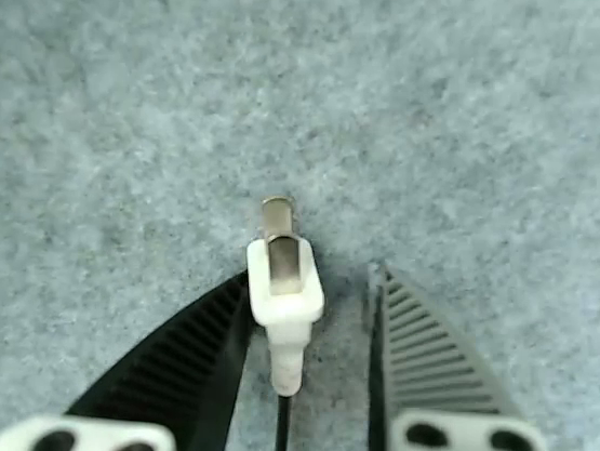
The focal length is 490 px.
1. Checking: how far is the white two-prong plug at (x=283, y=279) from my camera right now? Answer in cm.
10.5 centimetres
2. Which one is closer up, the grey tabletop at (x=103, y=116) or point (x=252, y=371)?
The grey tabletop at (x=103, y=116)
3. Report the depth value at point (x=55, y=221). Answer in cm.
10.7 centimetres
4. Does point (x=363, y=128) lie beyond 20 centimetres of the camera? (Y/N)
N
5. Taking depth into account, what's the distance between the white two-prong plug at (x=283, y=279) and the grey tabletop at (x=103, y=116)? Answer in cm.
5.0 centimetres
